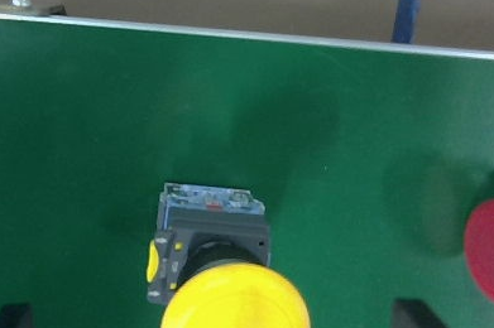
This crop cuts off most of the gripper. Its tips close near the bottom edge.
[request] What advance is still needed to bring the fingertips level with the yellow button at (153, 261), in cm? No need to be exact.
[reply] About 4 cm
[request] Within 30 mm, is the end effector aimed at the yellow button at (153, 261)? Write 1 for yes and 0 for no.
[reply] 1
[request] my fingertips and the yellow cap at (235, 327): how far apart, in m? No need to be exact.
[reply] About 0.01 m
